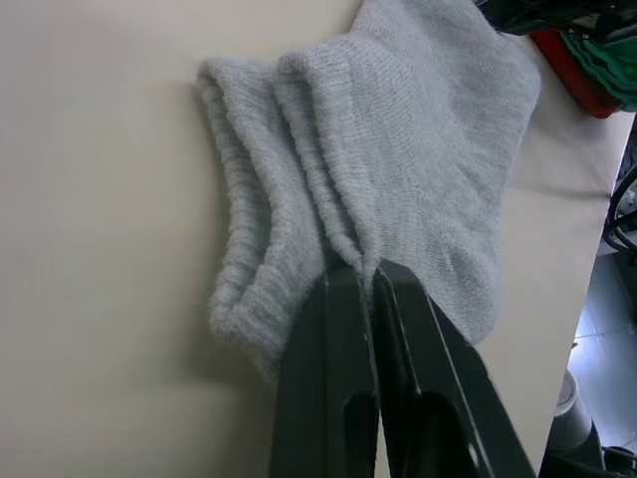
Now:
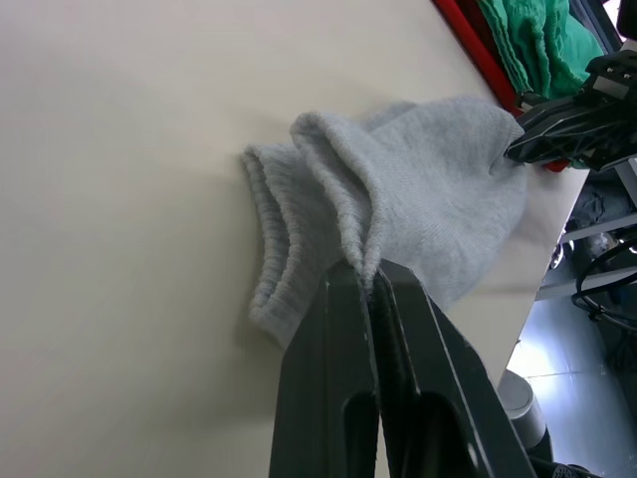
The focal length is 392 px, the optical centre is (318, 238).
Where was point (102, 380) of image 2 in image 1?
out of view
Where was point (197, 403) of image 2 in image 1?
out of view
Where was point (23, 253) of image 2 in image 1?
out of view
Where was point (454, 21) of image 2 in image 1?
out of view
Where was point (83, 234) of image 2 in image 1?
out of view
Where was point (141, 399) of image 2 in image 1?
out of view
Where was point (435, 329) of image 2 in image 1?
on the gripper
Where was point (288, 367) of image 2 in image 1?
on the gripper
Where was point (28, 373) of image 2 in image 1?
out of view
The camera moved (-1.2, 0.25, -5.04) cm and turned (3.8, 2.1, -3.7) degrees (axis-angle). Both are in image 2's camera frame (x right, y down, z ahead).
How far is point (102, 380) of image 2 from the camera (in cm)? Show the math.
Same point in image 1: out of view, so can't triangulate
Estimated depth ≈ 9.0 cm
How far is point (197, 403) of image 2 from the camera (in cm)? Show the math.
Same point in image 1: out of view, so can't triangulate
Estimated depth ≈ 10.0 cm
